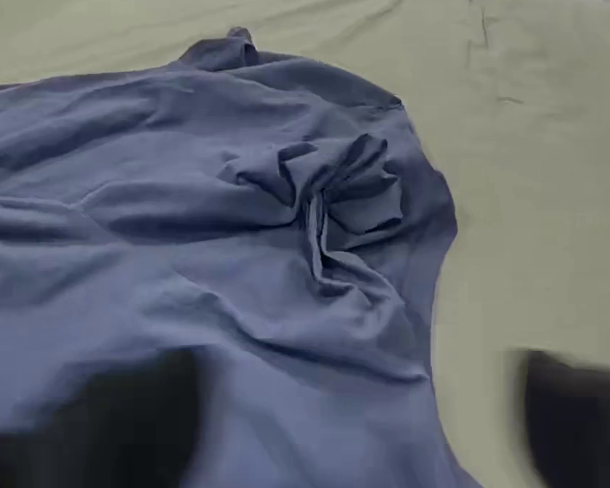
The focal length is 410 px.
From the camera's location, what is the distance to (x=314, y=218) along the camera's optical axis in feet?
0.744

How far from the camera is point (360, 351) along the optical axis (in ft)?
0.614

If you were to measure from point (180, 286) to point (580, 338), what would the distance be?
21.6 centimetres

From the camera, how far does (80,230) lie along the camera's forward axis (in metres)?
0.237

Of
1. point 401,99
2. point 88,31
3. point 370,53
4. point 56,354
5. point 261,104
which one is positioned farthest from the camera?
point 88,31

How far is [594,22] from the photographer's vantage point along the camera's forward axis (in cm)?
51.6

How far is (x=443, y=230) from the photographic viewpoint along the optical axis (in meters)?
0.240

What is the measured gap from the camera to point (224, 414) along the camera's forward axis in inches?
6.84

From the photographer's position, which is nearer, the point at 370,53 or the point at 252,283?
the point at 252,283

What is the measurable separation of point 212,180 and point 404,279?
12.6cm

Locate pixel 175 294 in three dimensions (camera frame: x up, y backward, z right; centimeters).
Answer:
(-2.8, -21.1, -6.7)

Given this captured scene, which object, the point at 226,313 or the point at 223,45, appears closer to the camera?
the point at 226,313

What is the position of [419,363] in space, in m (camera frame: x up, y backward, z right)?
(-0.059, -0.191, 0.053)

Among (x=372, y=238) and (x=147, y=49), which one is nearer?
(x=372, y=238)

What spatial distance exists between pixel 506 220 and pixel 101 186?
266mm

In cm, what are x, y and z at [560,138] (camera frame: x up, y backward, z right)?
(8.6, -30.4, 22.2)

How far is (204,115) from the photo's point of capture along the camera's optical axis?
309 millimetres

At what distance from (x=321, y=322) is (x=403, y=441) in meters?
0.068

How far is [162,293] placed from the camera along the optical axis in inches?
8.34

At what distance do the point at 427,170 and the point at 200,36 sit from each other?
34.8cm

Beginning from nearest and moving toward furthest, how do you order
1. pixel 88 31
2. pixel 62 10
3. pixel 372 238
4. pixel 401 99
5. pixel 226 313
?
pixel 226 313
pixel 372 238
pixel 401 99
pixel 88 31
pixel 62 10

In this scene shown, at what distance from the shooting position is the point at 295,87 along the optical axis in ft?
1.046

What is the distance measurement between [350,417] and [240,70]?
277 millimetres
